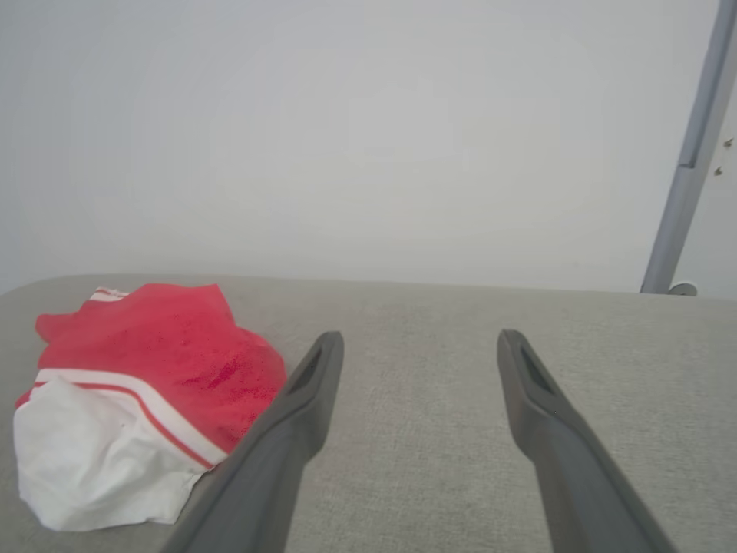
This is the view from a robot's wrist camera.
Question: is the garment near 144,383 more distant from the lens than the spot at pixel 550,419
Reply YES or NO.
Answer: YES.

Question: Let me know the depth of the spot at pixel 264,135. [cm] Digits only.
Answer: 57.8

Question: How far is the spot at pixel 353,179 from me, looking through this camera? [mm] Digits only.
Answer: 577

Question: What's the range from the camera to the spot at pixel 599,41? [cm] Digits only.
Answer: 40.6

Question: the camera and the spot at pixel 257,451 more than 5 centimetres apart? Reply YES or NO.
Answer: YES.

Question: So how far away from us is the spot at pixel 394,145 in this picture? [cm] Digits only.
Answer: 53.6

